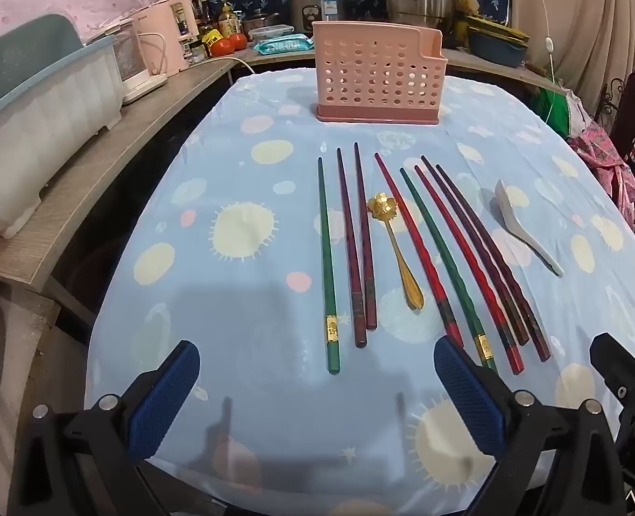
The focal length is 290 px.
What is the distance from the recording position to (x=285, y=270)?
0.747 ft

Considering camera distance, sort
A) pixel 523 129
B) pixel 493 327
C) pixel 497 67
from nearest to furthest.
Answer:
pixel 493 327
pixel 523 129
pixel 497 67

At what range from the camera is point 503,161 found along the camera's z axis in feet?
1.02

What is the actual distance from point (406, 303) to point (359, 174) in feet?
0.51

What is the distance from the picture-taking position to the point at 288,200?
27.9cm

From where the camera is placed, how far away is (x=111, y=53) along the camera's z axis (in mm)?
320

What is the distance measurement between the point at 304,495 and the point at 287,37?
1.01 meters

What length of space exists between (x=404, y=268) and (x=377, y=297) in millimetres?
34

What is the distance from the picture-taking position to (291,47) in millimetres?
684

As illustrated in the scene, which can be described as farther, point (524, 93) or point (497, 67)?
point (524, 93)

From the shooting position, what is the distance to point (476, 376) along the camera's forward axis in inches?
3.04

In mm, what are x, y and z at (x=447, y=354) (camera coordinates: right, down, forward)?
(51, 38, 99)

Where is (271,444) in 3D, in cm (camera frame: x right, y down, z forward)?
(-2.8, 11.4, 14.7)

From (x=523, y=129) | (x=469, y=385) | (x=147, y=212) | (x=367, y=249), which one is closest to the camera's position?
(x=469, y=385)

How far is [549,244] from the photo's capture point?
0.22 metres

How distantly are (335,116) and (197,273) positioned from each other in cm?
29.0

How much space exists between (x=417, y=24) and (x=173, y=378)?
44.10 inches

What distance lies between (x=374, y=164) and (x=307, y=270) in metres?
0.16

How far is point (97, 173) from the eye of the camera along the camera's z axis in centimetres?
28.5

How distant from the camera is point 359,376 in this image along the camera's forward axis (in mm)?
172

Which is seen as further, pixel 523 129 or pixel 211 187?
pixel 523 129

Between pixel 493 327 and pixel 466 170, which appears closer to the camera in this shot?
pixel 493 327

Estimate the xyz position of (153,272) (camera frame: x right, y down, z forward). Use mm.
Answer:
(-152, 14, 236)
